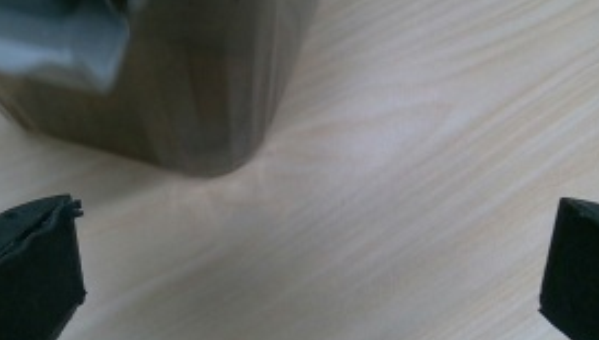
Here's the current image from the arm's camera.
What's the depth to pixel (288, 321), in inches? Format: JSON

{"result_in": 7.0}

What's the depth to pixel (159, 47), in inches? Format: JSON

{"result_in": 5.2}

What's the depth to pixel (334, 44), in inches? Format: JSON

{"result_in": 9.8}

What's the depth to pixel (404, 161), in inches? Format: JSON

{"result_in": 8.5}

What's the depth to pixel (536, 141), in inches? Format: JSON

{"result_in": 8.8}

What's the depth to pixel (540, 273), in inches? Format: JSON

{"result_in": 7.6}

